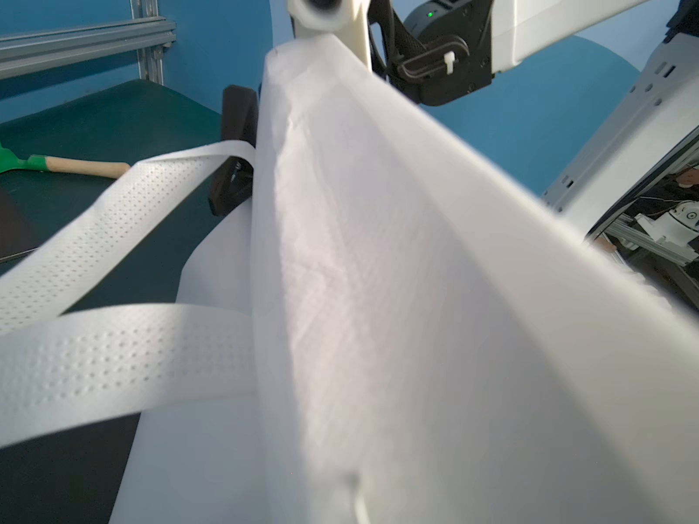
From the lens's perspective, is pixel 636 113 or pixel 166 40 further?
pixel 166 40

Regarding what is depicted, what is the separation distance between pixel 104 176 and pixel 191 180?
373 millimetres

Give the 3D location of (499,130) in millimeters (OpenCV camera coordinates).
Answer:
(291, -238, 613)

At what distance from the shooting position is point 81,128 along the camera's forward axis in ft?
1.375

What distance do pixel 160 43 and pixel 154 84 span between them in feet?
0.227

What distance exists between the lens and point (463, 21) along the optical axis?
0.232 metres

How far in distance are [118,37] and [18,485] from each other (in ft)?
1.982

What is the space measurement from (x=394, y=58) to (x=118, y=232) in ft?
0.713

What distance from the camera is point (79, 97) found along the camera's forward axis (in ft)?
1.536

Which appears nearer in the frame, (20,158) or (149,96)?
(20,158)

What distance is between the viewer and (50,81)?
42.6 centimetres

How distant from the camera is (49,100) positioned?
0.429 m

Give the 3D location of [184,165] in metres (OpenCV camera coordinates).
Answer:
(-0.067, -0.036, 0.117)

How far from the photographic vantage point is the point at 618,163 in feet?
1.093

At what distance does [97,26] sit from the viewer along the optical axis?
46.9 cm

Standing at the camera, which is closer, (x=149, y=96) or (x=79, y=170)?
(x=79, y=170)

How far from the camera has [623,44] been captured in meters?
0.520
